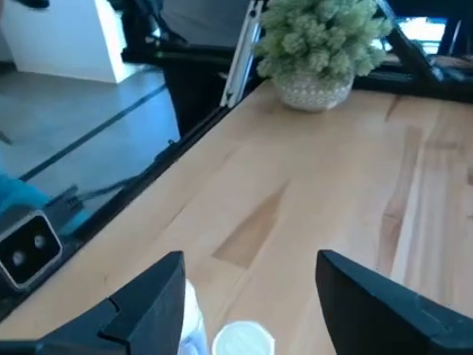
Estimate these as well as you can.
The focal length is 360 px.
In the eye-in-hand camera, the up/down gap between the gripper's aim and the pink bottle located at <243, 344> is two inches down.
Only counting the approach direction, the pink bottle located at <243, 344> is forward of the fingertip plane by one inch.
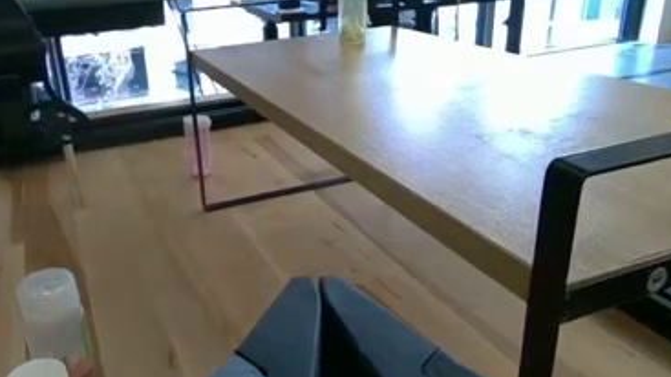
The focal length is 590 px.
Only counting the approach direction, the wide white cap located at <46, 290> is forward of the fingertip plane by seven inches.
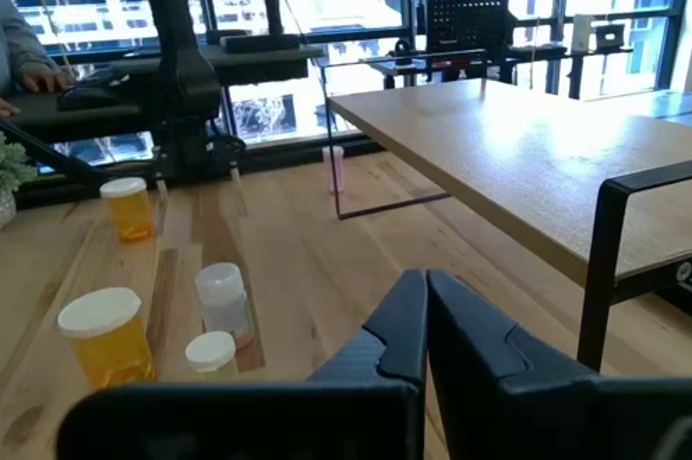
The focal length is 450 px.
Only counting the approach direction, the wide white cap located at <218, 279> is forward of the fingertip plane by seven inches.
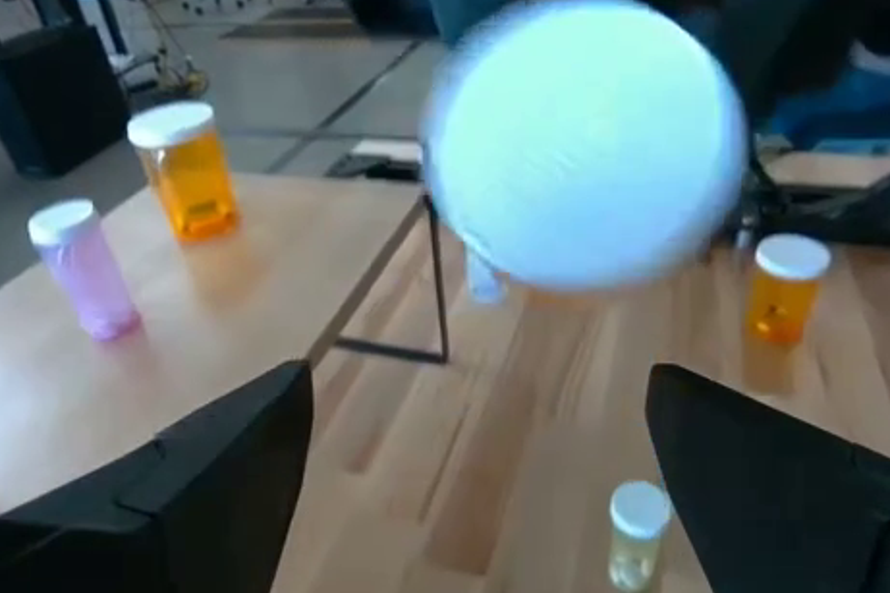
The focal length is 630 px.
Only counting the approach direction, the pink bottle located at <66, 225> is forward of the fingertip plane by six inches.
